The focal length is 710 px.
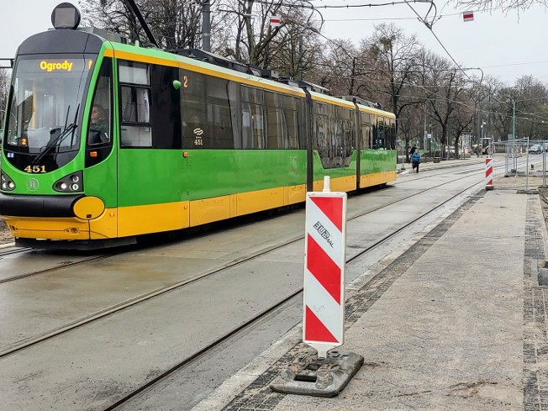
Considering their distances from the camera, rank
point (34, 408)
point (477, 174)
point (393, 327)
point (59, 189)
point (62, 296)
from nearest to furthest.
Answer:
1. point (34, 408)
2. point (393, 327)
3. point (62, 296)
4. point (59, 189)
5. point (477, 174)

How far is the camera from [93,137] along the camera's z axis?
10.9 meters

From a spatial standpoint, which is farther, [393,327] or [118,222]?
[118,222]

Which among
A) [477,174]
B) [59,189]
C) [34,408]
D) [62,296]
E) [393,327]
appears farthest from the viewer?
[477,174]

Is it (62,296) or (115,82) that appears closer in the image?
(62,296)

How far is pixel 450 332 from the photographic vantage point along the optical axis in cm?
654

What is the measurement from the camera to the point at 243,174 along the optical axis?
50.8 ft

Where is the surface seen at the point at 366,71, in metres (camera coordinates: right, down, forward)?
(6.35, -9.13, 48.22)

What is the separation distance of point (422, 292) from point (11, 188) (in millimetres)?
6568

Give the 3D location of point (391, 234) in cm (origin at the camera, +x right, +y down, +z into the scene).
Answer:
(236, 59, 1426)

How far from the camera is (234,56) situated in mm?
37626

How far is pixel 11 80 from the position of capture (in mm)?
11248

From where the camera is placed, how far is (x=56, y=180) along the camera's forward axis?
10724 millimetres

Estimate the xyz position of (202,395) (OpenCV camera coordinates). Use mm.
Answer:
(-518, 1369, 5157)

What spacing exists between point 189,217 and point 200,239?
0.77 metres

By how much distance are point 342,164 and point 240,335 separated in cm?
1762

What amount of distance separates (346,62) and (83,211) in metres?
42.4

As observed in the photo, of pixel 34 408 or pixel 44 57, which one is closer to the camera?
pixel 34 408

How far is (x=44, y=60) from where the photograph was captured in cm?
1107

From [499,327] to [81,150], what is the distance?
22.1ft

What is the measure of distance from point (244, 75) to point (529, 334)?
10459 mm

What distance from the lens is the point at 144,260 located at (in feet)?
36.0

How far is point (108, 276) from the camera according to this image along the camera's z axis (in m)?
9.60
